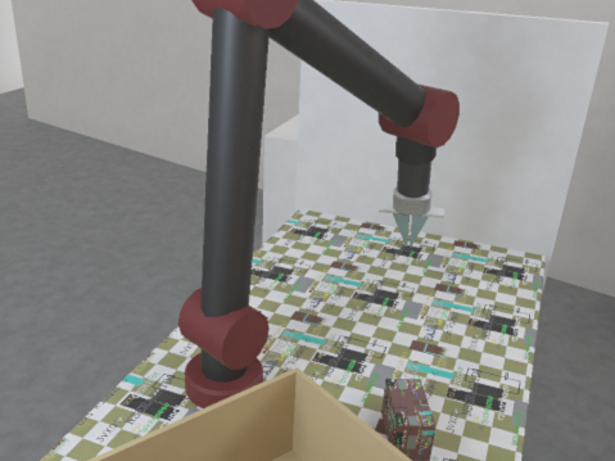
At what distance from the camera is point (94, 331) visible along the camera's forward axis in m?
2.603

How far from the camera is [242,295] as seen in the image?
31.59 inches

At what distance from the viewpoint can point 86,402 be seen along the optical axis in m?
2.218

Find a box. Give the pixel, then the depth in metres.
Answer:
[408,417], 0.765 metres

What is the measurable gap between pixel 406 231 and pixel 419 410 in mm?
392

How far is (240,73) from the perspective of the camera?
2.275ft

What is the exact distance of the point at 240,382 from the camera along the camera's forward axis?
0.845m

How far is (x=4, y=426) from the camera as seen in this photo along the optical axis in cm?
208.9

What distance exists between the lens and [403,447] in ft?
2.522

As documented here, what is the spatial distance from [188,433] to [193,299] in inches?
8.40

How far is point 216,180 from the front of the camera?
741 mm

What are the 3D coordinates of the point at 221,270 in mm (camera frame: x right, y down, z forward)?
(-103, 48, 779)

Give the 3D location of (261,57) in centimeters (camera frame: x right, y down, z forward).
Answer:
(-4.9, -18.4, 70.0)
